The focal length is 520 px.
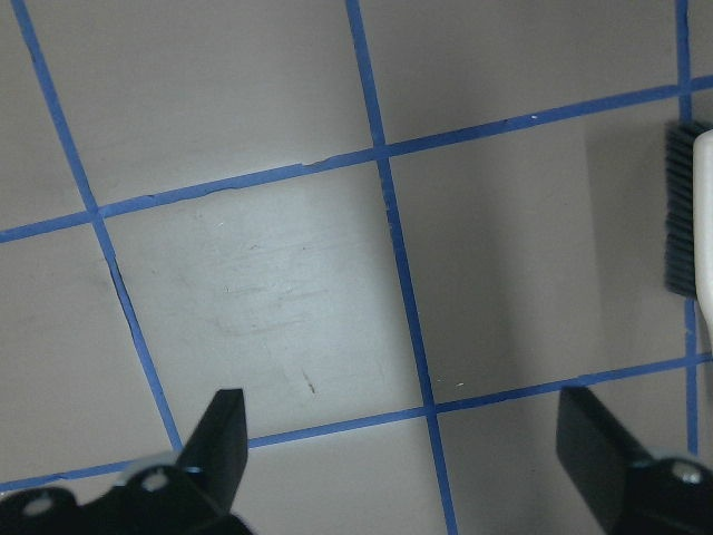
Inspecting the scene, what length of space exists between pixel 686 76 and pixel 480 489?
1.334 ft

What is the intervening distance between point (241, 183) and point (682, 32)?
36.0 centimetres

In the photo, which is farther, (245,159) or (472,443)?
(472,443)

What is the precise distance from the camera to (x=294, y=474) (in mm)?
504

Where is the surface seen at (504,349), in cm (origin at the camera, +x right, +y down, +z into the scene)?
(12.4, 7.5, 46.8)

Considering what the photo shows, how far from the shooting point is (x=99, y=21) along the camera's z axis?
0.39m

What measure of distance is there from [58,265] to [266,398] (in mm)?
212

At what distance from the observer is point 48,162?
41.6 cm

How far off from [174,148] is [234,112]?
0.06m

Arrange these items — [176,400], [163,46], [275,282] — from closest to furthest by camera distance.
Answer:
[163,46] < [275,282] < [176,400]

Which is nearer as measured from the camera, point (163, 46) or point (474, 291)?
point (163, 46)

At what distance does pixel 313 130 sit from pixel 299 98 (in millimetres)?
27

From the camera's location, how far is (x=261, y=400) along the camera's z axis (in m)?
0.48

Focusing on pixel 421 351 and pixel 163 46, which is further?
pixel 421 351

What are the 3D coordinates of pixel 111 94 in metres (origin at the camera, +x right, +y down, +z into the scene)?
(-0.196, -0.133, 0.402)

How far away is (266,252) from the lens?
1.443 ft

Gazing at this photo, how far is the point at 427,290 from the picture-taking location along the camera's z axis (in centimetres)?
45.1

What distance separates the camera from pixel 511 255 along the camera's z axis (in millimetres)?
443

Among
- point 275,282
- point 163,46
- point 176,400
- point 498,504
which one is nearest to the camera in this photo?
point 163,46

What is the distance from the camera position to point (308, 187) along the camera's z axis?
0.42 m

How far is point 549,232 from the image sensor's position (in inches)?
17.24

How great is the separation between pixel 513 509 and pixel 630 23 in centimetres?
44.7

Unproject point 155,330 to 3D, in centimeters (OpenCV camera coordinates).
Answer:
(-18.5, 5.7, 45.9)
